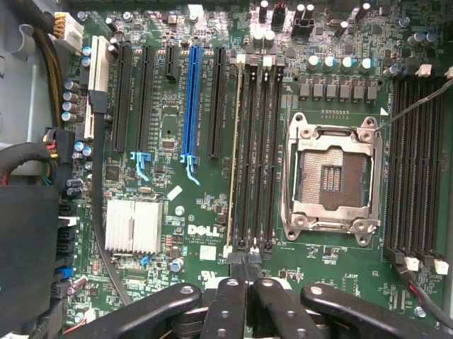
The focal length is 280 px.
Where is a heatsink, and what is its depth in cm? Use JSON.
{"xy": [133, 225], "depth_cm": 22.7}
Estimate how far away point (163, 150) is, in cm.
23.6
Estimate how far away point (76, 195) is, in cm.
23.9
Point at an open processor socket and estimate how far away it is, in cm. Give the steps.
Position in the image: (328, 180)
Opposite edges: (329, 231), (335, 126)
Apparent span = √((335 − 329)² + (231 − 126)²) = 105 px
Actual span ≈ 8.3 cm
Distance from the camera = focal length × actual span / apparent span = 280 × 8.3 / 105 = 22.1 cm
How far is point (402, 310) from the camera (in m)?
0.217
